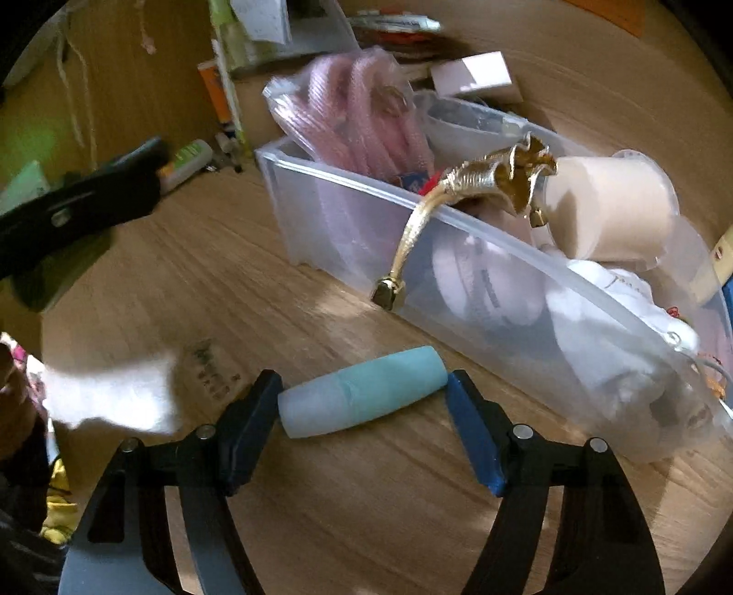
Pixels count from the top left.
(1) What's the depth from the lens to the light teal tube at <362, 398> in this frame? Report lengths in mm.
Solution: In camera coordinates, the light teal tube at <362, 398> has a depth of 105 mm.
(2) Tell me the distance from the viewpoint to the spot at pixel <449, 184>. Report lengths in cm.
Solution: In this image, the depth of the spot at pixel <449, 184> is roughly 7.9 cm.
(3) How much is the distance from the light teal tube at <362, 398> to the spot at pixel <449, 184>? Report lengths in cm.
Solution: The straight-line distance between the light teal tube at <362, 398> and the spot at pixel <449, 184> is 8.3 cm.
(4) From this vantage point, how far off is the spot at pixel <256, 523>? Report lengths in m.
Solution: The camera is separated from the spot at pixel <256, 523> by 0.088 m.
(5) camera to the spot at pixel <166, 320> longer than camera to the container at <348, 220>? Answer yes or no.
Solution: Yes
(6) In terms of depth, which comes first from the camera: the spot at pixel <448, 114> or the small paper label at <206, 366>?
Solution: Of the small paper label at <206, 366> and the spot at pixel <448, 114>, the one nearer the lens is the small paper label at <206, 366>.
